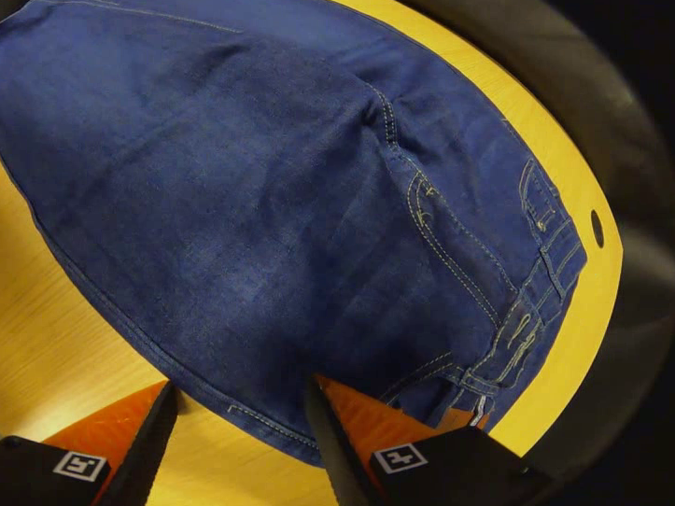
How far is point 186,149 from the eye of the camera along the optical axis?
0.413 feet

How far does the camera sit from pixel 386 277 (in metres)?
0.15

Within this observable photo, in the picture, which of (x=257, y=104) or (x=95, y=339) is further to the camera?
(x=257, y=104)

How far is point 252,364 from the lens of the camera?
0.396ft

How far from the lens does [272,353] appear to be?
12.4 centimetres

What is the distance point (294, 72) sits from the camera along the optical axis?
14.8 cm

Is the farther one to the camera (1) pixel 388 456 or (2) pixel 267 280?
(2) pixel 267 280

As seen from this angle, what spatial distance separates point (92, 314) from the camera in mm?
102

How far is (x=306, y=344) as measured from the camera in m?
0.13

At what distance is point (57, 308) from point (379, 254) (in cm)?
16.5

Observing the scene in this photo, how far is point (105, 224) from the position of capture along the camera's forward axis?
108mm

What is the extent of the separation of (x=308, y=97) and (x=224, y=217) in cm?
9.0

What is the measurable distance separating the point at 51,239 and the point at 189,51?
0.16 m

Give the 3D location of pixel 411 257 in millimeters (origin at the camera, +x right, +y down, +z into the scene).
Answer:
(39, 2, 152)

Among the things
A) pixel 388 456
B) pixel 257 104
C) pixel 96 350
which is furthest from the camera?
pixel 257 104

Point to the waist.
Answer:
[535, 288]

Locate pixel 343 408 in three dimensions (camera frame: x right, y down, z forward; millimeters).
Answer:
(7, 68, 103)

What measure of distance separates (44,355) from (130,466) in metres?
0.10
